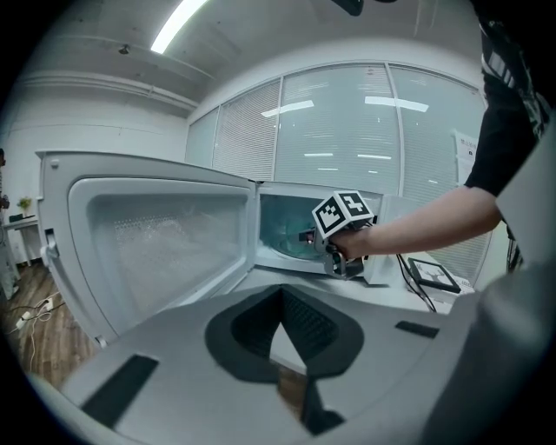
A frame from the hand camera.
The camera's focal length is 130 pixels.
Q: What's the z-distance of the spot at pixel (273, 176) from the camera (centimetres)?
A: 123.5
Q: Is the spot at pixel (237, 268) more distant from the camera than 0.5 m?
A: No.
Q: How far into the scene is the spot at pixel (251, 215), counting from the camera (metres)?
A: 0.322
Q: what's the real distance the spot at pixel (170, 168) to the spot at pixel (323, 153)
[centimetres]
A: 111.6
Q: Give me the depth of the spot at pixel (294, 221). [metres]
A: 0.373
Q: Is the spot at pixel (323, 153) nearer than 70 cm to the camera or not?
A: No.
